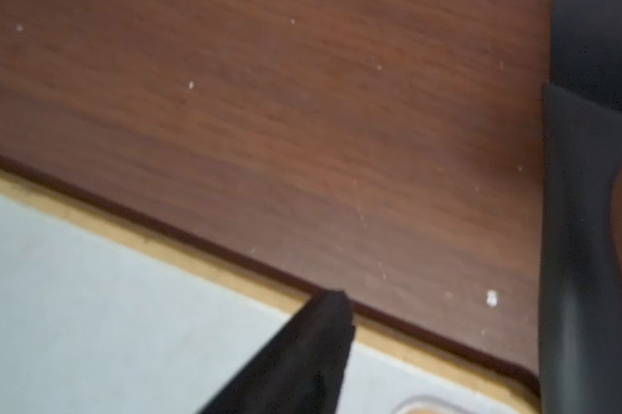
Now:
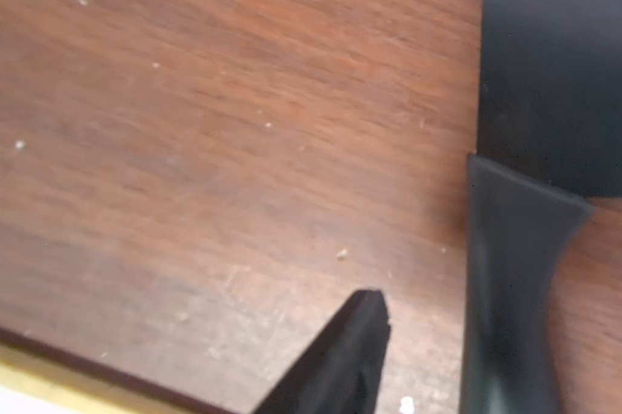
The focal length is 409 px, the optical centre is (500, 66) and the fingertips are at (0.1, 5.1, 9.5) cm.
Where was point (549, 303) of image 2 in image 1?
[611, 213]
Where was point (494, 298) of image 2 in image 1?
[567, 206]
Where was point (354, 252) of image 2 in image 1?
[448, 169]
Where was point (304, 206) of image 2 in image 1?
[407, 132]
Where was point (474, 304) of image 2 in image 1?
[550, 211]
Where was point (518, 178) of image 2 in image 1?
[584, 103]
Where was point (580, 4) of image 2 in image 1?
out of view
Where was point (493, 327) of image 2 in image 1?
[566, 230]
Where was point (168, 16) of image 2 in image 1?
out of view
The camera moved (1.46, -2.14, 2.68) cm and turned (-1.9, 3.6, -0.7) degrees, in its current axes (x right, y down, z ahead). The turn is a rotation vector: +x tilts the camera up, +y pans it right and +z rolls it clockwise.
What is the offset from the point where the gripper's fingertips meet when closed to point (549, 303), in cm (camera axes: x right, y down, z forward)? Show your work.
Same point in image 1: (611, 213)
Lens distortion: small
With the camera's turn undone = (611, 213) rotated by (1.9, -3.6, 0.7) degrees = (581, 197)
Shift in y = 197 - 303 = -106 px
Pixels from centre = 197 - 66 = 131 px
Depth = (focal length * move down - pixels from centre * move ahead) / shift = (409 * (-2.14) - 131 * 2.68) / (-106) = (-875.26 - 351.08) / (-106) = -1226.34 / (-106) = 11.6 cm
Right of the camera ≈ 1.4 cm
Down from the camera ≈ 6.3 cm
From the fingertips = (right, down, depth) - fingertips = (1.4, 6.3, 11.6) - (0.1, 5.1, 9.5) = (1.3, 1.2, 2.1) cm
Between the fingers? no
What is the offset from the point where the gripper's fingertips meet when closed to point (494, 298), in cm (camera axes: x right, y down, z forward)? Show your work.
Same point in image 1: (567, 206)
Lens distortion: small
With the camera's turn undone = (567, 206) rotated by (1.9, -3.6, 0.7) degrees = (539, 191)
Shift in y = 191 - 298 = -107 px
Pixels from centre = 191 - 66 = 125 px
Depth = (focal length * move down - pixels from centre * move ahead) / shift = (409 * (-2.14) - 125 * 2.68) / (-107) = (-875.26 - 335) / (-107) = -1210.26 / (-107) = 11.3 cm
Right of the camera ≈ -0.2 cm
Down from the camera ≈ 6.0 cm
From the fingertips = (right, down, depth) - fingertips = (-0.2, 6.0, 11.3) - (0.1, 5.1, 9.5) = (-0.3, 0.9, 1.8) cm
Between the fingers? maybe
